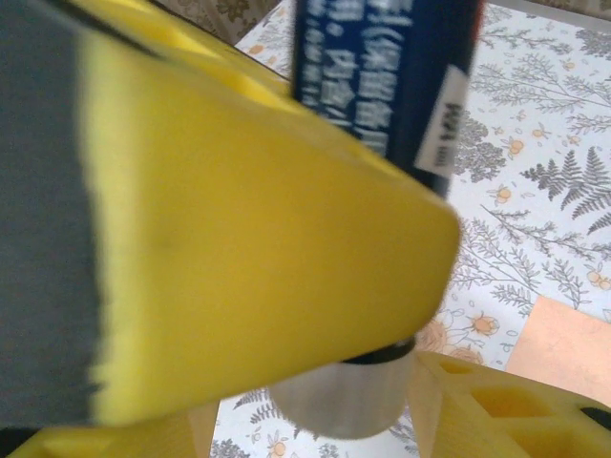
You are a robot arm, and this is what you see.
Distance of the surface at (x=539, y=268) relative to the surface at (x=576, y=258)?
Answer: 3.1 centimetres
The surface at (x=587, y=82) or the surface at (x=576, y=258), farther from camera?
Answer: The surface at (x=587, y=82)
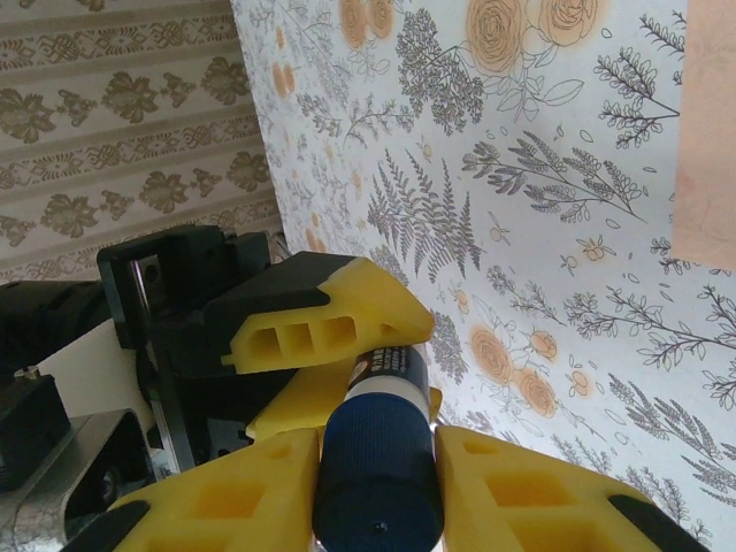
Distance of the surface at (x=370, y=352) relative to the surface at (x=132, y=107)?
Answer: 65.8 centimetres
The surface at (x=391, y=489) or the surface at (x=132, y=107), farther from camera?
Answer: The surface at (x=132, y=107)
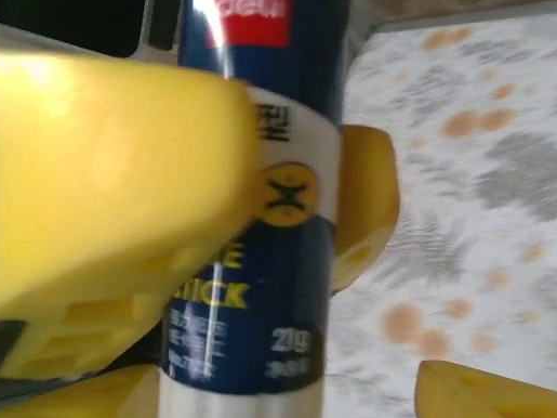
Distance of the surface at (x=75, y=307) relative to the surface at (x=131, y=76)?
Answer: 2.7 centimetres
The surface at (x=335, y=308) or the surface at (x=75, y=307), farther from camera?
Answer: The surface at (x=335, y=308)
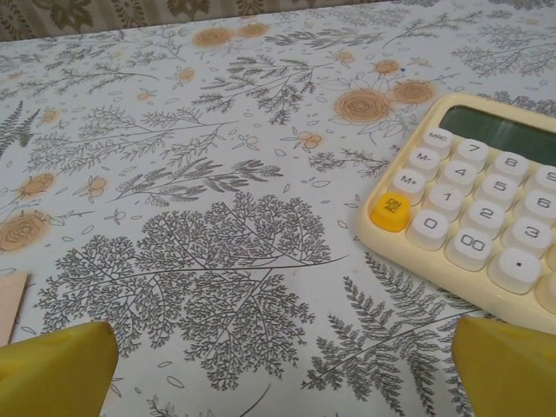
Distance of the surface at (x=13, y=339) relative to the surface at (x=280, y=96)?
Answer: 22.4 centimetres
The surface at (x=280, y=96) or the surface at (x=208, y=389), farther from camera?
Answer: The surface at (x=280, y=96)
